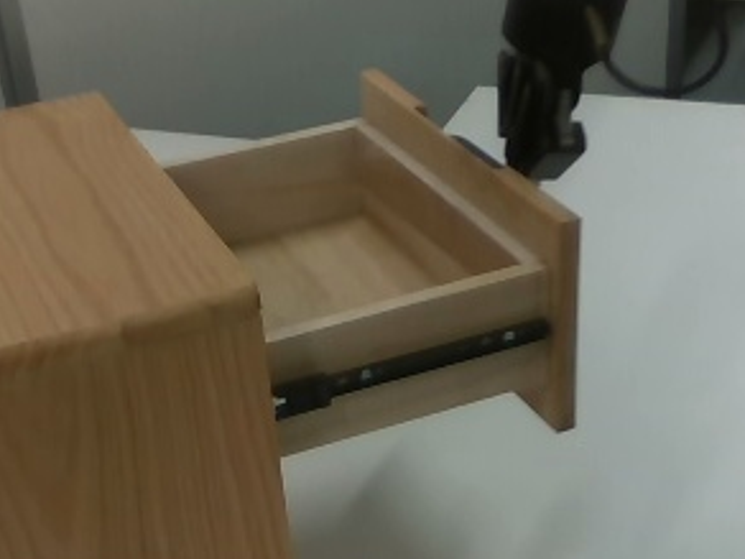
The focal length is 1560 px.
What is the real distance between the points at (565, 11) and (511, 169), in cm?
13.7
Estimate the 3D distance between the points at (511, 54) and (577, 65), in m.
0.098
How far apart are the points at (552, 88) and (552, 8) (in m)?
0.052
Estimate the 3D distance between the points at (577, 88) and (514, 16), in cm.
6.1
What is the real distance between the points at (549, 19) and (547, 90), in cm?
5.1
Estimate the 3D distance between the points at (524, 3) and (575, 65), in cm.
5.0
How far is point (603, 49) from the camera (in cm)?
99.4
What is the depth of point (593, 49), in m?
0.988
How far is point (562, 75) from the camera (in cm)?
99.5
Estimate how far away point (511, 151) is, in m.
1.076
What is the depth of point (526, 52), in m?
0.993
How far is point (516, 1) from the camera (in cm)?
98.7
